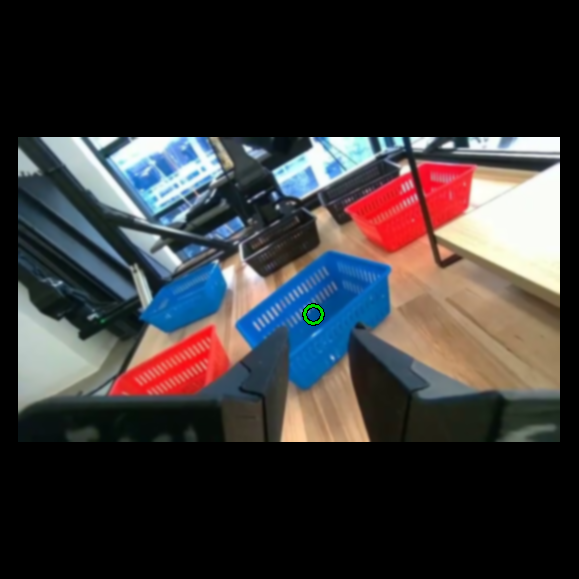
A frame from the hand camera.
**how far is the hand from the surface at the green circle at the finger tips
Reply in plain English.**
From the fingertips, the distance to the surface at the green circle comes to 25.8 centimeters.

